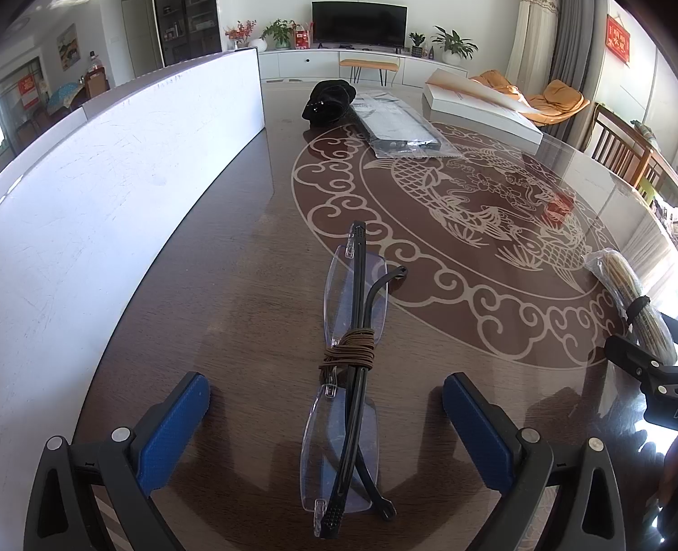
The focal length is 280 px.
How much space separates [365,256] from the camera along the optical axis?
159mm

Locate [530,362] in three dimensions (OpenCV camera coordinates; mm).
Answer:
(104, 44, 119)

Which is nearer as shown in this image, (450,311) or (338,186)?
(450,311)

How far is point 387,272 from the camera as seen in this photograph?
152mm

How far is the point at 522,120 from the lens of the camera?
358 mm

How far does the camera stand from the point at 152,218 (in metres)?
0.143

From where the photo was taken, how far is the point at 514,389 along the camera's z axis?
0.110 meters

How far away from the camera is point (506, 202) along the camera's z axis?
20.8cm

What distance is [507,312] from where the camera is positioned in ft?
0.455

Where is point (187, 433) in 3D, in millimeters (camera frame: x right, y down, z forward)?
(-54, 55, 77)

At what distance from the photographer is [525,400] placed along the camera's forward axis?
4.19 inches

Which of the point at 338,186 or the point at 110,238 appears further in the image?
the point at 338,186

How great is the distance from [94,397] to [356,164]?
0.822ft

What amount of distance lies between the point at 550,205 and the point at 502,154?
99mm

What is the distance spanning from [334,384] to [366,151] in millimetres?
211

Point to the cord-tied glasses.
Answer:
(347, 376)

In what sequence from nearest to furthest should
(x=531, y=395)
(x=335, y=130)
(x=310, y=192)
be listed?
(x=531, y=395), (x=310, y=192), (x=335, y=130)

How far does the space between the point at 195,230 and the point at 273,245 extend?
0.060 meters
